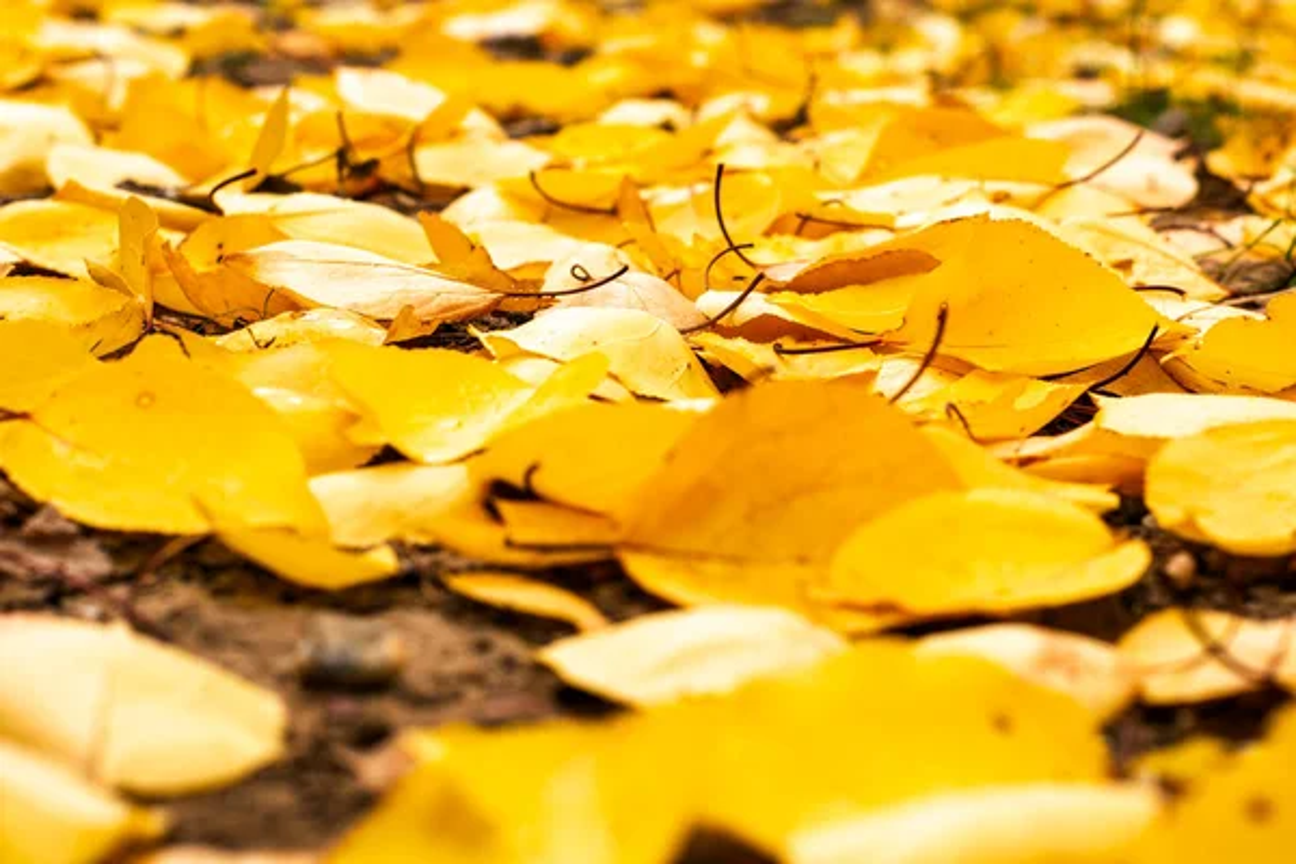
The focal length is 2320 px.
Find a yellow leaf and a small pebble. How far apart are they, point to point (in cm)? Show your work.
Yellow leaf: at (774, 491), depth: about 39.4 cm
Small pebble: at (348, 653), depth: about 36.7 cm
Difference across the image: about 7.3 cm
Depth difference = 39.4 - 36.7 = 2.7 cm
Total distance = sqrt(difference across the image^2 + depth difference^2) = sqrt(7.3^2 + 2.7^2) = 7.8 cm
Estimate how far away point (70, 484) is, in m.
0.405
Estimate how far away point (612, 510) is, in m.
0.400
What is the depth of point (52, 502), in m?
0.404
